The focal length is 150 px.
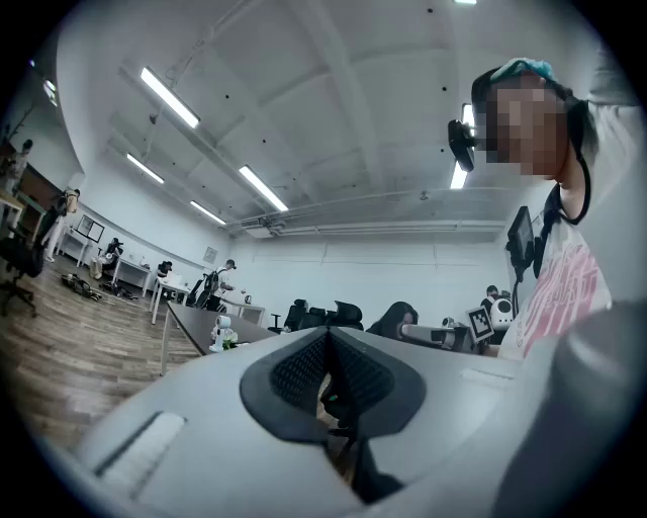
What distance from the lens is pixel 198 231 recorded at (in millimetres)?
4644

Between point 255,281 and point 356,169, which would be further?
point 255,281

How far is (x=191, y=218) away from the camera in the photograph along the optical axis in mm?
4361

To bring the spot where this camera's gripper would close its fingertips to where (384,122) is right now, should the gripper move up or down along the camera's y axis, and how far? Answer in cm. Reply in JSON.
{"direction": "up", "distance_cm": 218.5}

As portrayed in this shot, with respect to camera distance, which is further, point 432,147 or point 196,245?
point 196,245

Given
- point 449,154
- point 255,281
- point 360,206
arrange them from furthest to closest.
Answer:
point 255,281
point 360,206
point 449,154

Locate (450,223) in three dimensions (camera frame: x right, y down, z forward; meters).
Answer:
(2.265, -0.564, 2.304)

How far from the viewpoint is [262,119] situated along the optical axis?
2053 mm

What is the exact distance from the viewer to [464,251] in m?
2.51

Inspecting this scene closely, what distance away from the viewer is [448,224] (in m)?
2.32

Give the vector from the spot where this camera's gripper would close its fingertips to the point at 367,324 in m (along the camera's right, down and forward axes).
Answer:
(0.802, 1.335, 2.676)

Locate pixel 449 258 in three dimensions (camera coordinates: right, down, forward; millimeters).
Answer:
(2506, 94, 2610)

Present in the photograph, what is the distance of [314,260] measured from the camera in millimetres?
3901

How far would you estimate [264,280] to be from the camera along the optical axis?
433.1 cm

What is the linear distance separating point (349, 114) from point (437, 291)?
11.429 feet

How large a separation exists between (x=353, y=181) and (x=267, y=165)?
1.99m

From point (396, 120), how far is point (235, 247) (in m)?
6.56

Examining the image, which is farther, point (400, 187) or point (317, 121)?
point (400, 187)

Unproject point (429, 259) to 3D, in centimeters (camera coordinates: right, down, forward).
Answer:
(211.2, 11.6, 278.4)

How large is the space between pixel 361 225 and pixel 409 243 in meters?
1.17

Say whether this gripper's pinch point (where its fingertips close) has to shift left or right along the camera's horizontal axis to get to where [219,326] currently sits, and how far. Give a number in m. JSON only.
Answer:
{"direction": "left", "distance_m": 0.534}

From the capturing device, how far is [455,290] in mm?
2344

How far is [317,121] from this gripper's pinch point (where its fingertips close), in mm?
3030

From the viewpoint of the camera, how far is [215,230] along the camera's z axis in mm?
5273

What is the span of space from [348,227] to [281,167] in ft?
6.62

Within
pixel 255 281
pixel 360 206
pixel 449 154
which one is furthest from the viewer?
pixel 255 281

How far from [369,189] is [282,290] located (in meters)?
3.38
